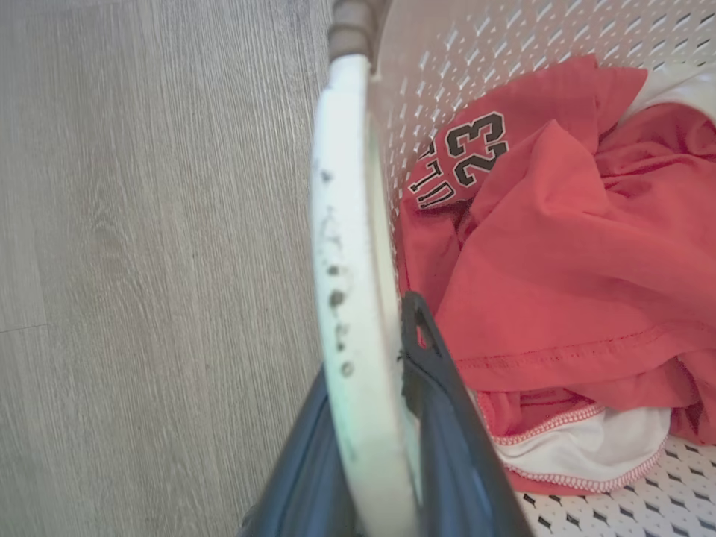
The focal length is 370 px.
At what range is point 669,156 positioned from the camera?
159 mm

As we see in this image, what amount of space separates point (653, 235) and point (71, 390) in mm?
483

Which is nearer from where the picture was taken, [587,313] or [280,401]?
[587,313]

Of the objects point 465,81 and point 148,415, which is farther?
point 148,415

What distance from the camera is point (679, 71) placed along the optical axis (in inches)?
6.51

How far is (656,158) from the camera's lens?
16.1 cm

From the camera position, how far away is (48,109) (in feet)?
1.249

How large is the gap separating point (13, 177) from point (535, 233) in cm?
48.3

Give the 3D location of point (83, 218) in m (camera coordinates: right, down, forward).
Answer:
(-0.267, -0.049, 0.377)

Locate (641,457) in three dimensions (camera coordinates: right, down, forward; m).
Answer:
(0.132, 0.089, 0.156)

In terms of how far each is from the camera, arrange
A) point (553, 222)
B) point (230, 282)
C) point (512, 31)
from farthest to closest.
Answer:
1. point (230, 282)
2. point (512, 31)
3. point (553, 222)

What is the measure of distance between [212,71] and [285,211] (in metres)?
0.162

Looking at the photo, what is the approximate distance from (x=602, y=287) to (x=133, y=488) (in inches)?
17.74

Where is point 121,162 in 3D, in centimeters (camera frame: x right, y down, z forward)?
(-23.2, -10.5, 37.7)

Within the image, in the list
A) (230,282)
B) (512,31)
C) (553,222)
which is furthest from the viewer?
(230,282)

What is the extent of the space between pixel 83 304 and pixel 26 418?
127 millimetres

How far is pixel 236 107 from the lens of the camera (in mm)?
376

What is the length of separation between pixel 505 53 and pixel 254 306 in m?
0.306

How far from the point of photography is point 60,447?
381 millimetres

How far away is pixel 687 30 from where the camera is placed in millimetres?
153

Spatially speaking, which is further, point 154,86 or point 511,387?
point 154,86

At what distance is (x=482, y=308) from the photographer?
14.9 centimetres

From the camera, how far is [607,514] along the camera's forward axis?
14.6 centimetres
